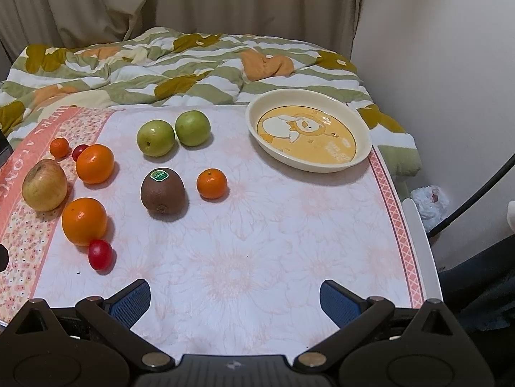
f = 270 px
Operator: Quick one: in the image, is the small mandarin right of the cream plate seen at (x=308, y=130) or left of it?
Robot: left
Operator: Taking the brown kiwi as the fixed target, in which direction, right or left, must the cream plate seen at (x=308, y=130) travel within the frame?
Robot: left
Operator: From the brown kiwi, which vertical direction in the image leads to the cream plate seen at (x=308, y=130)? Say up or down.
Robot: up
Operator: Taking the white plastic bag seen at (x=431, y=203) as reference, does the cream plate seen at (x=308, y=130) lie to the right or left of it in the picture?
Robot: left
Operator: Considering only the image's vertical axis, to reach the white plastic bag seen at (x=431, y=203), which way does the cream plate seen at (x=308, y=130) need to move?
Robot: down
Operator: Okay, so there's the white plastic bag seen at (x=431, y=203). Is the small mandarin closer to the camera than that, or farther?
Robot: closer
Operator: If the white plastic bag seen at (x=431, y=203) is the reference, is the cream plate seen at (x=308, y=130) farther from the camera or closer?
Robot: closer
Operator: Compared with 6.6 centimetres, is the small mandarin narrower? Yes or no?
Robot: Yes.
